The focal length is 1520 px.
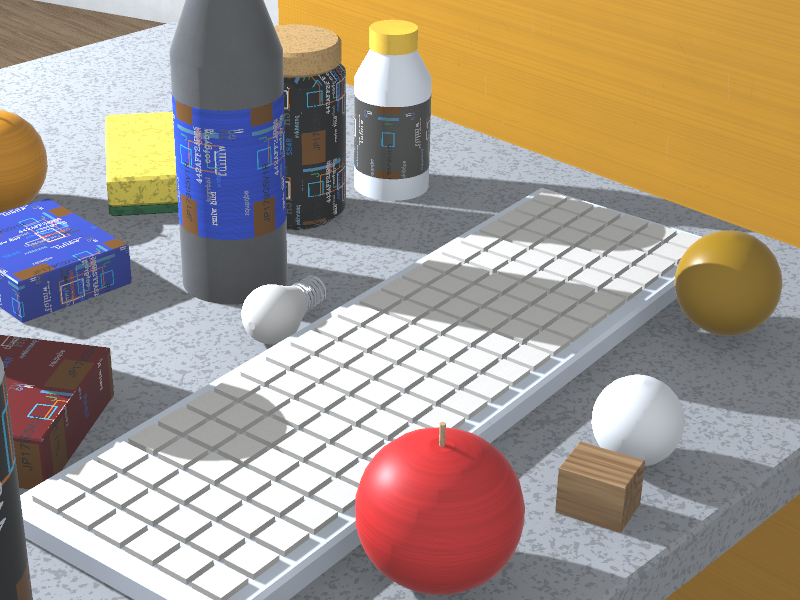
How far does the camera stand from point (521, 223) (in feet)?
2.980

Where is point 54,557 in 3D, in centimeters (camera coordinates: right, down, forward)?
(-14.7, 11.0, 64.8)

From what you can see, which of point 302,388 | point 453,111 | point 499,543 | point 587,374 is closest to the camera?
point 499,543

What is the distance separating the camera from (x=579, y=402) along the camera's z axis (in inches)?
30.09

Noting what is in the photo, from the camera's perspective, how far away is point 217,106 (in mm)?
793

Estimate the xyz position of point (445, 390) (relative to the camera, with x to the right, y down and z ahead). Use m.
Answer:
(0.022, 0.044, 0.740)

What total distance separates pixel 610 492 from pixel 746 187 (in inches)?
19.16

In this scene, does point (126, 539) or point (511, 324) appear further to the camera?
point (511, 324)

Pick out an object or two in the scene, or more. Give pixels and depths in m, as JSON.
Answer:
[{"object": "bulb", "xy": [280, 308], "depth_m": 0.792}, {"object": "keyboard", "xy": [345, 392], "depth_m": 0.739}]

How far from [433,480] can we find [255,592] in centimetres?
8.5

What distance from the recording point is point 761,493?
712 millimetres

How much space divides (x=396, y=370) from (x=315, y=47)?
23.0 cm

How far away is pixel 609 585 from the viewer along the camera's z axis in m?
0.637

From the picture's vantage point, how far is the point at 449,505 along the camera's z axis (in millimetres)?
594

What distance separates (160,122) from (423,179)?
0.184 metres

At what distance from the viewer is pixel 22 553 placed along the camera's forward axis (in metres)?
0.584

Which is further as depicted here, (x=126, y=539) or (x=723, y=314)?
(x=723, y=314)

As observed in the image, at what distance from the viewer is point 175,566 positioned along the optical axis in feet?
2.024
